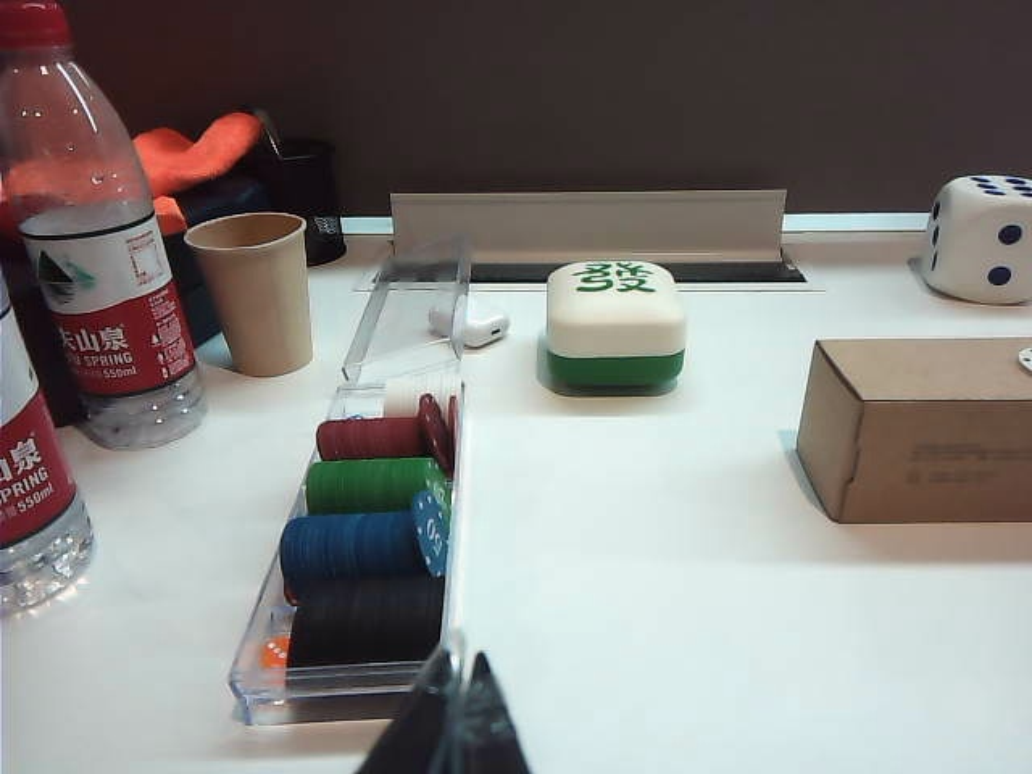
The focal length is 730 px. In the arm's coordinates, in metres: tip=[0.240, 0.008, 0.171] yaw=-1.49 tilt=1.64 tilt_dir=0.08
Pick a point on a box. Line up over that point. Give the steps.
Box: at (915, 426)
Going straight down, the gripper lands: below the picture
Gap right in the picture ≈ 0.173 m
Gap up in the picture ≈ 0.220 m
Picture right, in the arm's axes = (cos(yaw), sin(yaw)) = (cos(-1.49), sin(-1.49)) = (0.081, -0.997)
Picture up, in the arm's axes = (-sin(yaw), cos(yaw)) = (0.997, 0.081)
Move = gap right · picture right + gap up · picture up = 0.173 · (0.081, -0.997) + 0.220 · (0.997, 0.081) = (0.233, -0.155) m
New position = tip + move = (0.240, 0.008) + (0.233, -0.155) = (0.473, -0.147) m
Distance to move = √(0.233² + (-0.155)²) = 0.280 m
Lined up before the move (within 0.02 m)? 0.280 ≥ 0.02, so no
